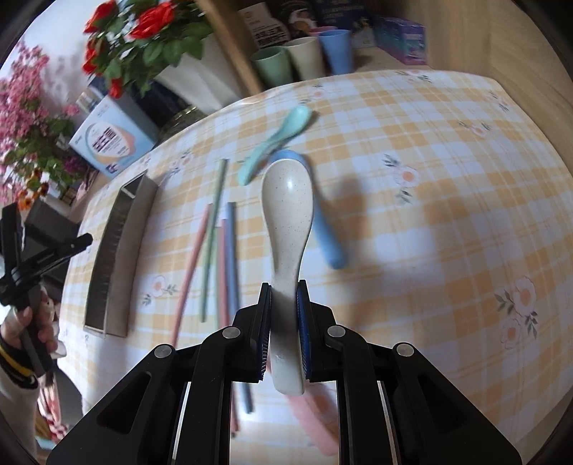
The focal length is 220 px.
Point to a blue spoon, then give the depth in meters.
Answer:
[326, 236], 0.185 meters

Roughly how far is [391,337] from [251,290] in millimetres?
131

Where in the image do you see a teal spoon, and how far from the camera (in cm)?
[276,143], 27.2 cm

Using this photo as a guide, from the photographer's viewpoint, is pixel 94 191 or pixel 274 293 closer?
pixel 274 293

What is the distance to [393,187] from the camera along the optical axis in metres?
0.201

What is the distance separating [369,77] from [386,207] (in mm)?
298

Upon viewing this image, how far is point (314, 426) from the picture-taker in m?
0.116

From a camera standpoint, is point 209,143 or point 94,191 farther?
point 94,191

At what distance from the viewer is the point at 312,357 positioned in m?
0.066

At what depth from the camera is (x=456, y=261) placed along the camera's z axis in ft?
0.487

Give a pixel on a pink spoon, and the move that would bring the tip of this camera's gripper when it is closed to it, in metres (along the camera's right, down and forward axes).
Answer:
[315,426], offset (0.023, 0.100, -0.014)

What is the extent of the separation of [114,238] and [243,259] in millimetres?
288

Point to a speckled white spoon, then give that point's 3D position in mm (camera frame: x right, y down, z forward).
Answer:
[287,215], at (3, -14, 134)

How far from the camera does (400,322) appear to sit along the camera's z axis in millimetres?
147

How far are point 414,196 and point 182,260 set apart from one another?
10.69 inches

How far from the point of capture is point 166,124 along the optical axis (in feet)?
1.891

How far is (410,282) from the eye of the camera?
0.518 ft

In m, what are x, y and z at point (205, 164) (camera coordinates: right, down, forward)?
(-0.126, -0.119, 0.330)

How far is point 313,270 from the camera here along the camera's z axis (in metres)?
0.193

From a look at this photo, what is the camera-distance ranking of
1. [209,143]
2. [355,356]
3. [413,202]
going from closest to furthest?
1. [355,356]
2. [413,202]
3. [209,143]

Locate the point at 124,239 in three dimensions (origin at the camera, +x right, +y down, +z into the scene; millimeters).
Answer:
(-234, 3, 268)
